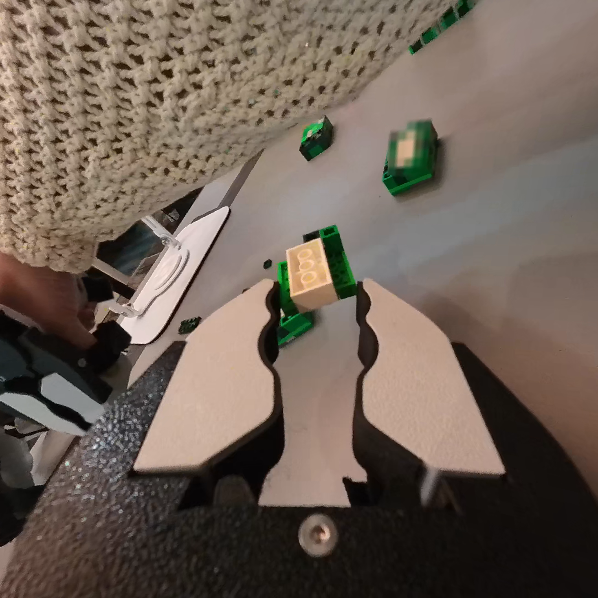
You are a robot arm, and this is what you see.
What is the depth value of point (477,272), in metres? 0.163
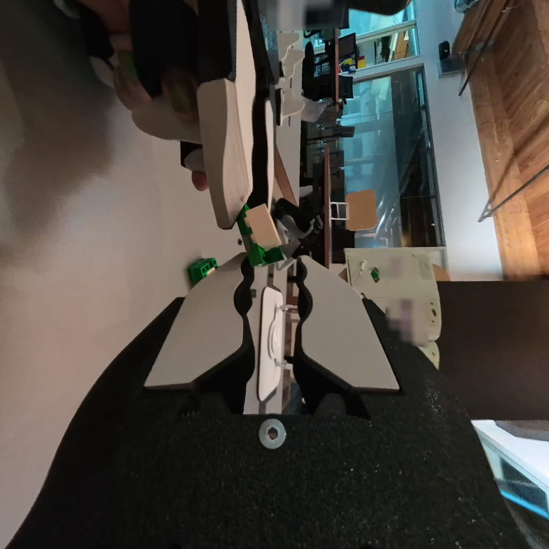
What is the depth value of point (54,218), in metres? 0.129
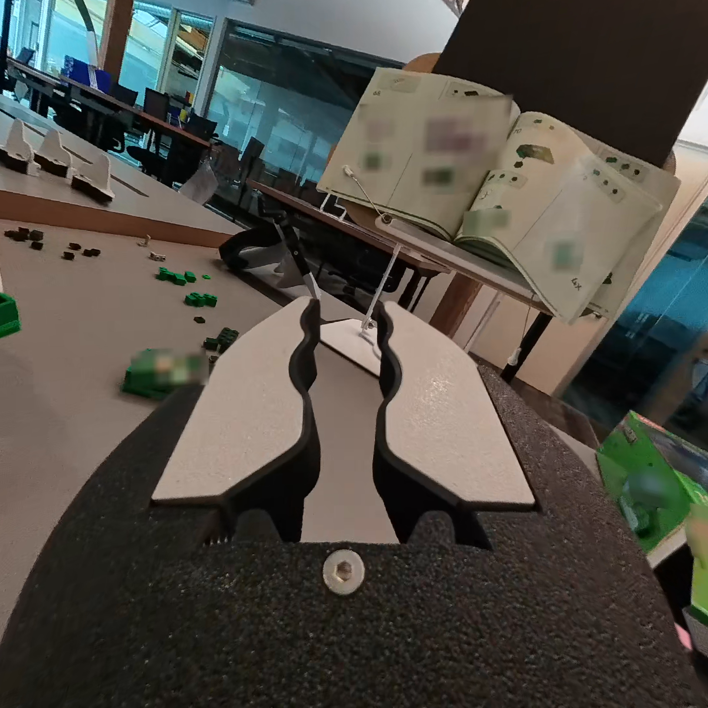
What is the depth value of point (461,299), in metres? 2.435
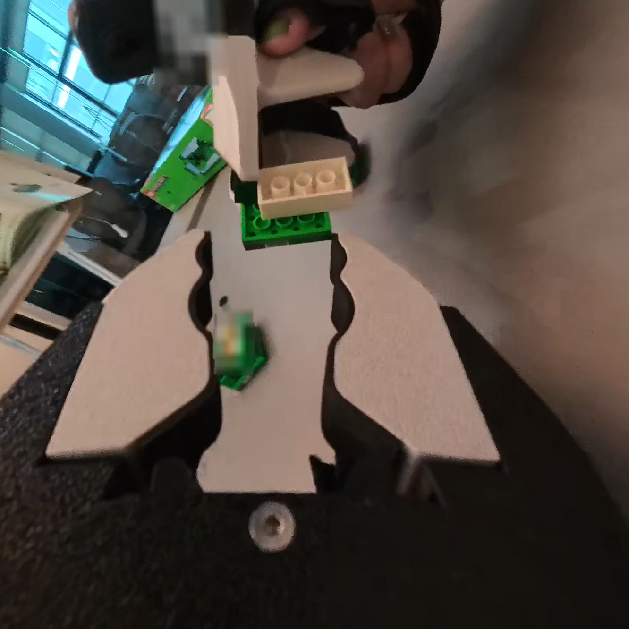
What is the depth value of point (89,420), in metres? 0.065
